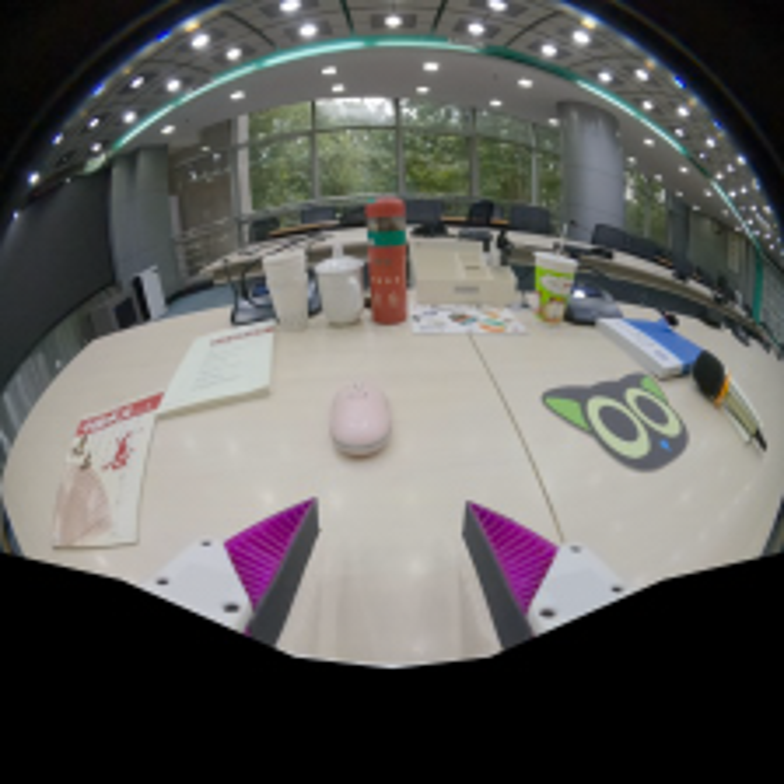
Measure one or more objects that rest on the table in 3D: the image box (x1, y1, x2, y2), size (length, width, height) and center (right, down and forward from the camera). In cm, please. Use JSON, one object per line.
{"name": "pink computer mouse", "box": [329, 382, 392, 455], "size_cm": [7.9, 5.9, 2.9], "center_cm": [-2.9, 3.1, 30.2]}

